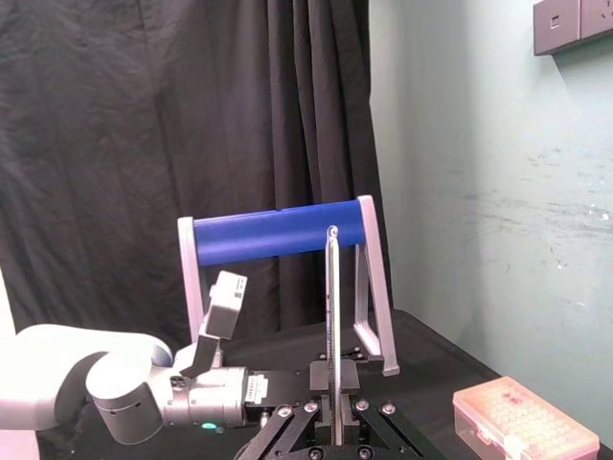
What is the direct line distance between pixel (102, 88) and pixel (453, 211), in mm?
1135 millimetres
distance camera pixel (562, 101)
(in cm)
67.9 centimetres
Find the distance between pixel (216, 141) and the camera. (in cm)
118.5 centimetres
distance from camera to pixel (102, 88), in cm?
118.6 centimetres
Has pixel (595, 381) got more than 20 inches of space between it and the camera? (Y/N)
Y
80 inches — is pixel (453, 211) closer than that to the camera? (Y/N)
Y
